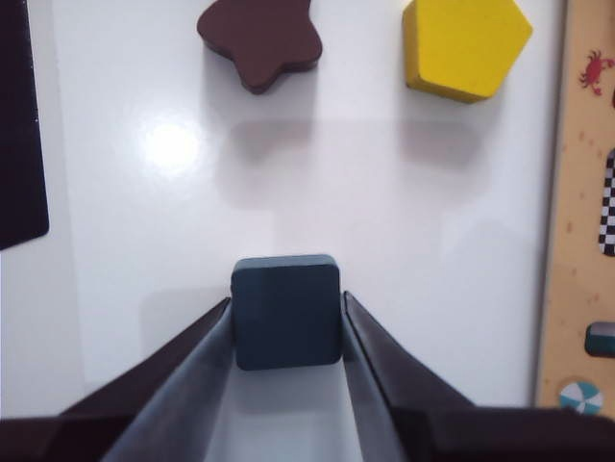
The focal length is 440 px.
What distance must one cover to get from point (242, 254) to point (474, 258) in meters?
0.080

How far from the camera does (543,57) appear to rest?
5.60 inches

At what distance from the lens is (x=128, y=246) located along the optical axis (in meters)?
0.144

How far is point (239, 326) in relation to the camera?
11.8 centimetres

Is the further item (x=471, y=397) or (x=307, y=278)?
(x=471, y=397)

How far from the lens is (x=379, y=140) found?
14.4 cm

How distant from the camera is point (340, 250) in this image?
0.149 meters

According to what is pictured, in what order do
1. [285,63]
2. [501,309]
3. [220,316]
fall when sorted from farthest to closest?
[501,309]
[285,63]
[220,316]

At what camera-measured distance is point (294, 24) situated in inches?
5.06

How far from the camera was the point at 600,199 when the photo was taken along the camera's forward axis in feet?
0.464

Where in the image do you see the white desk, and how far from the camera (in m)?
(145,242), 0.144 m

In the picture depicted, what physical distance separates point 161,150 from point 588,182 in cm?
13.7

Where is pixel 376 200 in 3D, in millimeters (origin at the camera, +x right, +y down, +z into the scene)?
(21, -10, 147)

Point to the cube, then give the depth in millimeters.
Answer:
(285, 310), 118 millimeters

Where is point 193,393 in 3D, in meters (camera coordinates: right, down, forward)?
(-0.023, 0.031, 0.084)

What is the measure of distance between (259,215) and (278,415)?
0.236ft

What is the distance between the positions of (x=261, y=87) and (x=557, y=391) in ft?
0.473

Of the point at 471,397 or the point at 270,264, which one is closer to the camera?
the point at 270,264

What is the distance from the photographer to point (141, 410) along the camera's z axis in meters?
0.061
